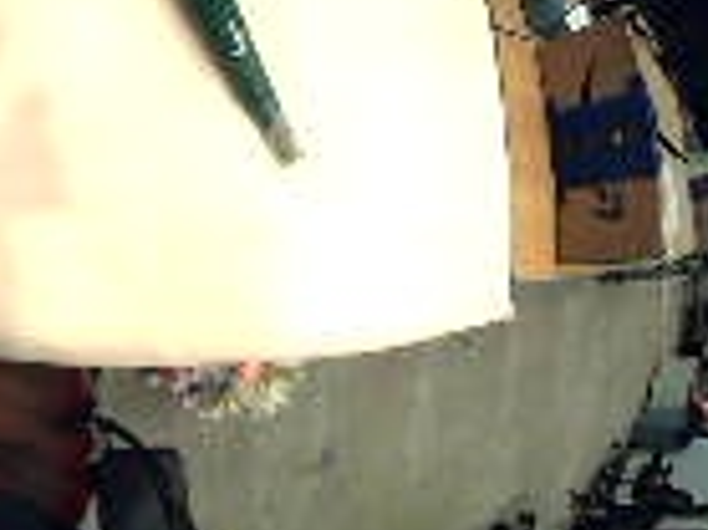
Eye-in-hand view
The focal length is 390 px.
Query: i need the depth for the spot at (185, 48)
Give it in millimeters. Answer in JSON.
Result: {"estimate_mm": 222}
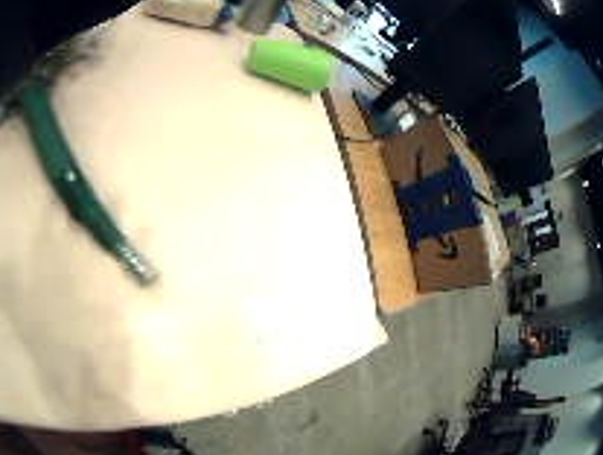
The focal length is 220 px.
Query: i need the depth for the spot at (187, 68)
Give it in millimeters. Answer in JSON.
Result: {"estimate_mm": 261}
